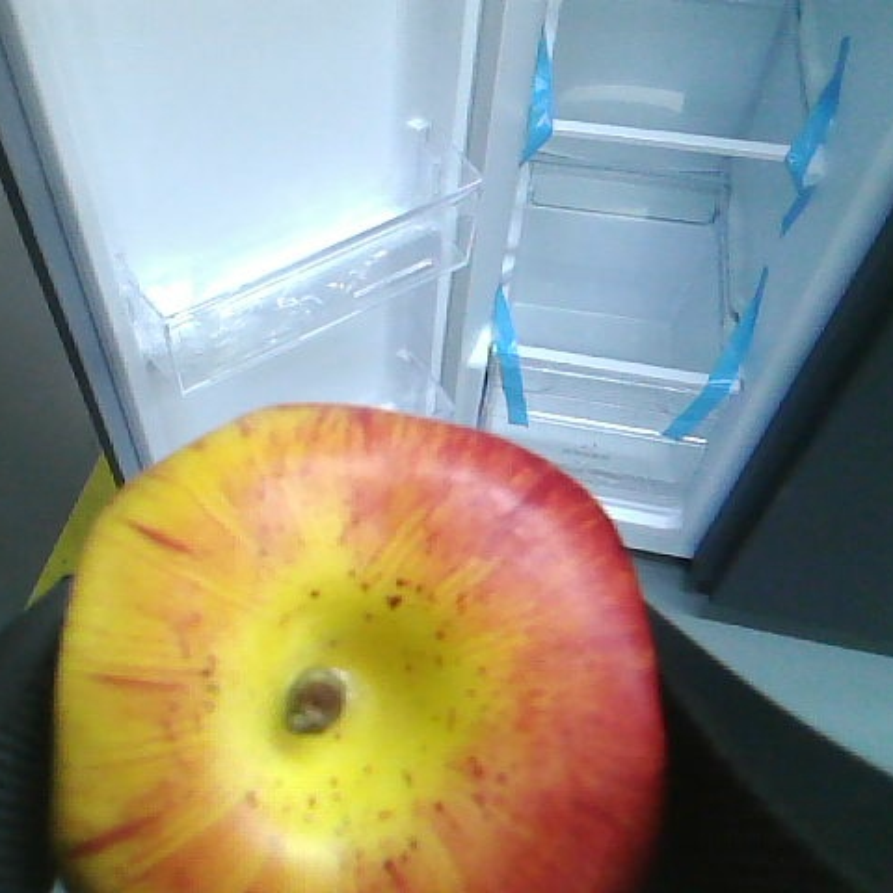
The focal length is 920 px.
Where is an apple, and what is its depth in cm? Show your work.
Pixel: (358, 665)
Endpoints: (62, 649), (652, 649)
Size in pixels = 652 - 62 = 590 px
Physical size ~ 5.8 cm
Distance from the camera = focal length * physical size / size in pixels = 920 * 5.8 / 590 = 9.0 cm
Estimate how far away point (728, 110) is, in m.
1.276
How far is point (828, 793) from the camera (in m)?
0.071
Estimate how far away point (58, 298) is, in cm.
65.4
